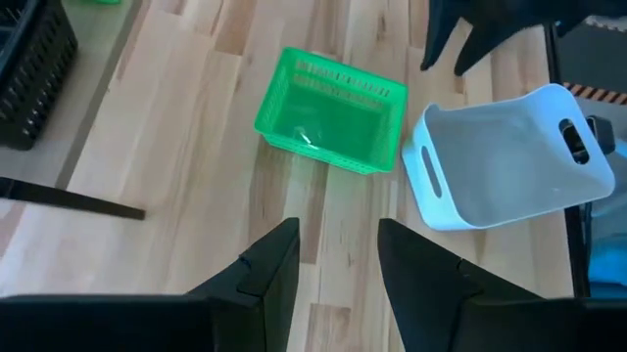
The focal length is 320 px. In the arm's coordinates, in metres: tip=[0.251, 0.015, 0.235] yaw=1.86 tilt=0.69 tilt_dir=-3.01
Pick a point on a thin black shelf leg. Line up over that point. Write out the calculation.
Thin black shelf leg: pixel (23, 191)
Where the gripper would land: (296, 270)
Offset right in the image ≈ -0.165 m
Offset up in the image ≈ 0.034 m
Image right, in the arm's axes = (cos(yaw), sin(yaw)) = (cos(1.86), sin(1.86)) = (-0.285, 0.958)
Image up, in the arm's axes = (-sin(yaw), cos(yaw)) = (-0.958, -0.285)
Move = offset right × image right + offset up × image up = -0.165 × (-0.285, 0.958) + 0.034 × (-0.958, -0.285) = (0.014, -0.168) m
Target = tip + move = (0.251, 0.015) + (0.014, -0.168) = (0.265, -0.153) m
Length of the move = √(0.014² + (-0.168)²) = 0.169 m
Lined up before moving (within 0.02 m)? 0.169 ≥ 0.02, so no
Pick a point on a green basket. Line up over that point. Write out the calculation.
Green basket: pixel (331, 111)
Where the gripper would land: (296, 270)
Offset right in the image ≈ 0.042 m
Offset up in the image ≈ 0.197 m
Image right, in the arm's axes = (cos(yaw), sin(yaw)) = (cos(1.86), sin(1.86)) = (-0.285, 0.958)
Image up, in the arm's axes = (-sin(yaw), cos(yaw)) = (-0.958, -0.285)
Move = offset right × image right + offset up × image up = 0.042 × (-0.285, 0.958) + 0.197 × (-0.958, -0.285) = (-0.201, -0.016) m
Target = tip + move = (0.251, 0.015) + (-0.201, -0.016) = (0.050, -0.001) m
Length of the move = √((-0.201)² + (-0.016)²) = 0.202 m
Lined up before moving (within 0.02 m)? 0.202 ≥ 0.02, so no
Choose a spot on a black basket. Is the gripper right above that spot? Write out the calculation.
Black basket: pixel (37, 39)
Where the gripper would land: (296, 270)
Offset right in the image ≈ -0.166 m
Offset up in the image ≈ 0.120 m
Image right, in the arm's axes = (cos(yaw), sin(yaw)) = (cos(1.86), sin(1.86)) = (-0.285, 0.958)
Image up, in the arm's axes = (-sin(yaw), cos(yaw)) = (-0.958, -0.285)
Move = offset right × image right + offset up × image up = -0.166 × (-0.285, 0.958) + 0.120 × (-0.958, -0.285) = (-0.068, -0.193) m
Target = tip + move = (0.251, 0.015) + (-0.068, -0.193) = (0.183, -0.178) m
Length of the move = √((-0.068)² + (-0.193)²) = 0.205 m
Lined up (within 0.02 m)? 0.205 ≥ 0.02, so no
